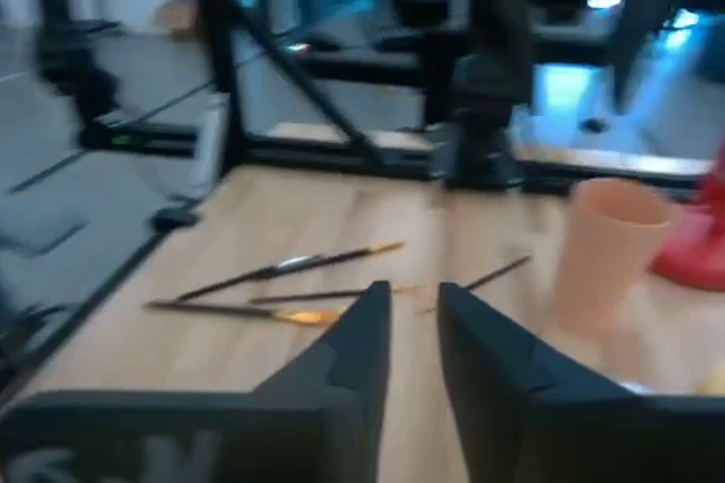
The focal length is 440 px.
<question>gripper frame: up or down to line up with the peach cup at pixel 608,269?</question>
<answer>Down</answer>
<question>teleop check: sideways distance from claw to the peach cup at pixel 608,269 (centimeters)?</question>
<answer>17.6 cm to the right</answer>
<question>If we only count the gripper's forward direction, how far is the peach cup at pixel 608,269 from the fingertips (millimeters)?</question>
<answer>Approx. 229 mm</answer>
